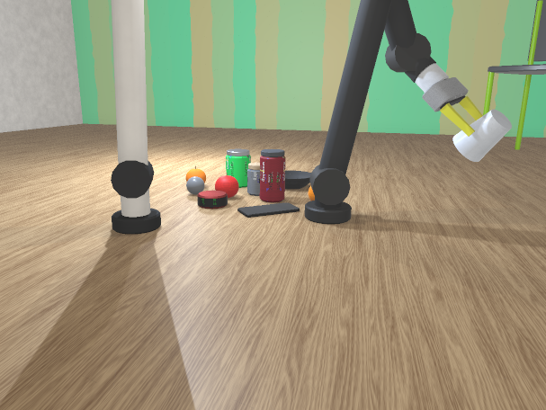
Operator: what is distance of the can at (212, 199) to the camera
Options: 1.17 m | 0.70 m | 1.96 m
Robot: 1.17 m
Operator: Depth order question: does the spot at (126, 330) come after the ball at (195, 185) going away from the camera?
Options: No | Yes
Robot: No
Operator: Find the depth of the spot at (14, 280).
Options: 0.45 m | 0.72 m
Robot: 0.72 m
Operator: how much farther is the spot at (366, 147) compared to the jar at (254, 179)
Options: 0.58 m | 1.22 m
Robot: 1.22 m
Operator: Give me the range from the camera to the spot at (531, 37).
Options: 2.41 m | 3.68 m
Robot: 2.41 m
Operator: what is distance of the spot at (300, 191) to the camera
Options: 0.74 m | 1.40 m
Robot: 1.40 m
